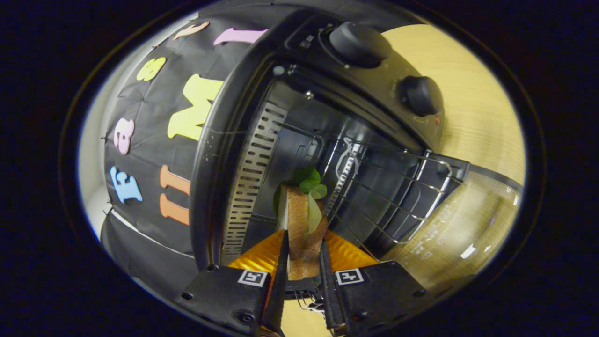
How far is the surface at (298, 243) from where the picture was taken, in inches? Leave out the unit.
4.1
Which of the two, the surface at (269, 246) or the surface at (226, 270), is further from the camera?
surface at (269, 246)
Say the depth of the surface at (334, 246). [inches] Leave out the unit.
4.0
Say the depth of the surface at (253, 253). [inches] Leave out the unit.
3.5
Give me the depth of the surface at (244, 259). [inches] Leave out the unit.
3.1
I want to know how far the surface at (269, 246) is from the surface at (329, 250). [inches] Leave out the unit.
1.8
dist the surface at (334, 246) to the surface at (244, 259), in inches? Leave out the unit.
2.7
